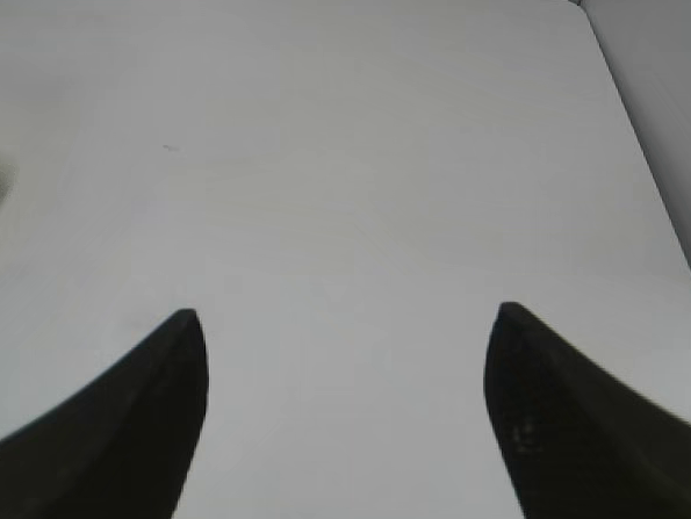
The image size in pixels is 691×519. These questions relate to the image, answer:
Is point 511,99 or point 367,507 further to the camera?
point 511,99

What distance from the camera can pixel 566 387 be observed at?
0.09m

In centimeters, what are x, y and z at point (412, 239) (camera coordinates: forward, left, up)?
(40.9, -4.9, 1.4)

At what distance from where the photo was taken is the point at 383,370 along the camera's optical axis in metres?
0.35

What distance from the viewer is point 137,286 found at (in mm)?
378

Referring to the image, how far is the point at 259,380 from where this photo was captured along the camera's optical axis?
347 millimetres

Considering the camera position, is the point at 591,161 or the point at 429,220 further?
the point at 591,161

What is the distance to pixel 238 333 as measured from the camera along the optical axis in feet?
1.19

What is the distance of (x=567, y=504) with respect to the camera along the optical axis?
88 millimetres

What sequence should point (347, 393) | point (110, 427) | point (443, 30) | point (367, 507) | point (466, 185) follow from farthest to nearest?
point (443, 30), point (466, 185), point (347, 393), point (367, 507), point (110, 427)

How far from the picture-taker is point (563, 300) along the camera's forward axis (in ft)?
1.27

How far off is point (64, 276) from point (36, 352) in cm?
5.3

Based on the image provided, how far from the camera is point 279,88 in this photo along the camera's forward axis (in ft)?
1.60

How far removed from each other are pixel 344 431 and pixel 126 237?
0.20 m

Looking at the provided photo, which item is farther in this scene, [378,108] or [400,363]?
[378,108]

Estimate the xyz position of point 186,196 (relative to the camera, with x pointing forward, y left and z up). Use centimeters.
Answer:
(42.0, 11.7, 4.6)

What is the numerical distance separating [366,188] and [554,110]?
191 millimetres

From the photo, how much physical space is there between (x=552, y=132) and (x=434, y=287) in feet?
0.63

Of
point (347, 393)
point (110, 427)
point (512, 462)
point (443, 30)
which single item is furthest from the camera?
point (443, 30)

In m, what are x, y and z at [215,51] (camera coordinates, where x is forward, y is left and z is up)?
(0.510, 0.117, 0.187)

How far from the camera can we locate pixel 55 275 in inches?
14.91

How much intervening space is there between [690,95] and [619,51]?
115 mm

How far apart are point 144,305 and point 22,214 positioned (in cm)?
11.9
